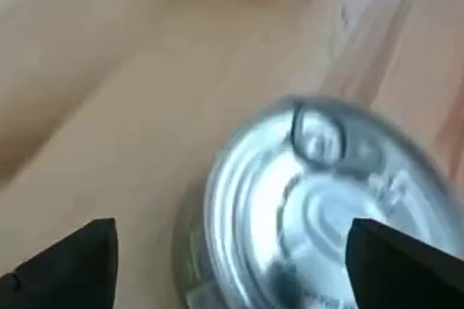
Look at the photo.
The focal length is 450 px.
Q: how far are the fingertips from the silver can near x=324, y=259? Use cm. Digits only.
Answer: 3.0
